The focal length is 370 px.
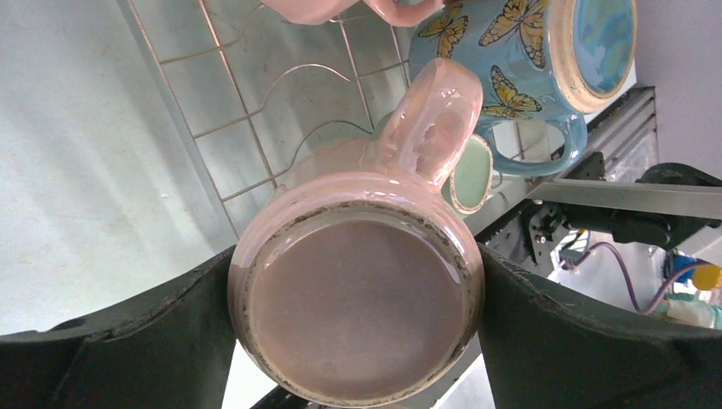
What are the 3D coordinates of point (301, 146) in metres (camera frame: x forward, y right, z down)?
(0.280, -0.047, -0.045)

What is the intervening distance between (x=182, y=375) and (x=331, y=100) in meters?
0.238

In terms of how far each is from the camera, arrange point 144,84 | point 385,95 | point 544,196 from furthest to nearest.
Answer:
point 544,196 > point 385,95 > point 144,84

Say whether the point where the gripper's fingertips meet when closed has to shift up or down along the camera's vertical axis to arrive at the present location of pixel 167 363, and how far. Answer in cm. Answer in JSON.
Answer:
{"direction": "down", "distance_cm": 1.7}

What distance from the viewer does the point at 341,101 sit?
295 mm

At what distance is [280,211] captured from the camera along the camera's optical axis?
101 millimetres

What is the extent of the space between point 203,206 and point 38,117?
0.097 m

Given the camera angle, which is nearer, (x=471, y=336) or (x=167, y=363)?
(x=167, y=363)

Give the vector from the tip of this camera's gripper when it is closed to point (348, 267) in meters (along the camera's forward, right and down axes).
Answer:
(-0.045, -0.003, 0.000)

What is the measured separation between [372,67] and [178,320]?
0.883 feet

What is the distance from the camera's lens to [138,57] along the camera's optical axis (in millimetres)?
216

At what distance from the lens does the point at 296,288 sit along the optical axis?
106 millimetres

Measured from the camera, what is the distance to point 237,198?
258mm

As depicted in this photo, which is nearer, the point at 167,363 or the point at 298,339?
the point at 167,363

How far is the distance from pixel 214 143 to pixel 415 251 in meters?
0.190

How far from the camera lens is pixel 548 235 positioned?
0.466 metres

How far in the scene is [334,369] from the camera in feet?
0.372

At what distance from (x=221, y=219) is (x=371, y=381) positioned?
178 millimetres

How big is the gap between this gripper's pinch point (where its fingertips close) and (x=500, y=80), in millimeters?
127

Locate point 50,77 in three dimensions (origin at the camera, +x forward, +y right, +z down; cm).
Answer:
(19.5, -16.8, -6.9)

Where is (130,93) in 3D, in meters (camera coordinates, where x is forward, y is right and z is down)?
(0.216, -0.138, -0.067)

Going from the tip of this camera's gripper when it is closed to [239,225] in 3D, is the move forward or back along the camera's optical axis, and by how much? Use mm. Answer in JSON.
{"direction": "forward", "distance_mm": 112}

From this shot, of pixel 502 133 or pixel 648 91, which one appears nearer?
pixel 502 133

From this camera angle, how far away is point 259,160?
0.864 feet

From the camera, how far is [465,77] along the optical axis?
138 millimetres

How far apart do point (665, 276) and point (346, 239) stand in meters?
0.926

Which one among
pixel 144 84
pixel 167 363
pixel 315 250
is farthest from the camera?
pixel 144 84
